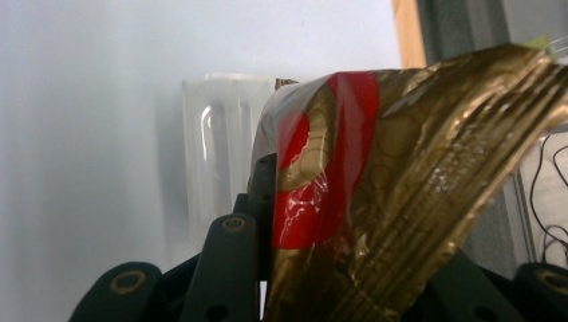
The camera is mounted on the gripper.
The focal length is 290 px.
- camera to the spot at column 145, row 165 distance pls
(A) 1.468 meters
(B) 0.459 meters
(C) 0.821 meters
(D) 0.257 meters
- D
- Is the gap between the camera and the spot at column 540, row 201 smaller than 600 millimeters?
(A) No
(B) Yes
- A
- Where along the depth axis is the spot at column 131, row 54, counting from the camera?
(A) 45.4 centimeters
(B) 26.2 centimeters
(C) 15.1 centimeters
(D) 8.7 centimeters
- B
